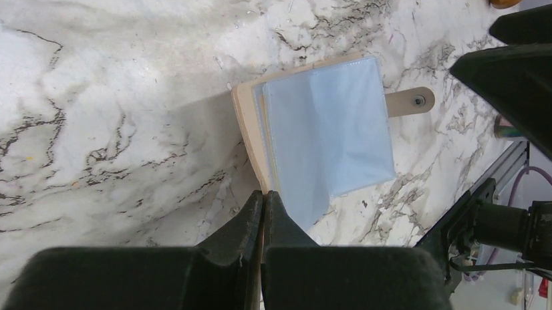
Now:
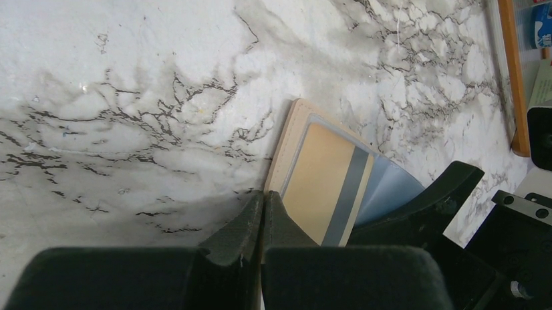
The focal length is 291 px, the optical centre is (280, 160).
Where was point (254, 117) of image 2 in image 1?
[106, 132]
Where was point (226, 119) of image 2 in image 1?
[69, 151]
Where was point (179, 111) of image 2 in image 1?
[0, 170]
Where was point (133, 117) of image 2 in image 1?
out of view
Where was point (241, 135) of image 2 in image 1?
[98, 157]
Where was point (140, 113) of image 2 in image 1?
out of view
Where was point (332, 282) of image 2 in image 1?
on the gripper
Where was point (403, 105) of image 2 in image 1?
[312, 23]
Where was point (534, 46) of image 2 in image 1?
out of view
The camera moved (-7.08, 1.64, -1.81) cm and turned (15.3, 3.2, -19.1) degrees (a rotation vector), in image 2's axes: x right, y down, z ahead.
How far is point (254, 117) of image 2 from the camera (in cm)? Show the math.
Same point in image 1: (106, 132)
Lens distortion: small
With the camera's turn undone = (106, 132) rotated by (-15.3, -3.2, 19.1) degrees = (93, 149)
Shift in x = 93 − 254 = -161 px
Pixels from centre = 93 − 280 = -187 px
Depth = (focal length × move right − pixels from centre × move ahead) ÷ shift = (291 × (-7.08) − (-187) × (-1.81)) ÷ (-161) = (-2060.28 − 338.47) ÷ (-161) = -2398.75 ÷ (-161) = 14.9 cm
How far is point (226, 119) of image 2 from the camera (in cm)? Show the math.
Same point in image 1: (69, 151)
Lens distortion: small
With the camera's turn undone = (69, 151) rotated by (-15.3, -3.2, 19.1) degrees = (47, 155)
Shift in x = 47 − 226 = -179 px
Pixels from centre = 47 − 280 = -233 px
Depth = (focal length × move right − pixels from centre × move ahead) ÷ shift = (291 × (-7.08) − (-233) × (-1.81)) ÷ (-179) = (-2060.28 − 421.73) ÷ (-179) = -2482.01 ÷ (-179) = 13.9 cm
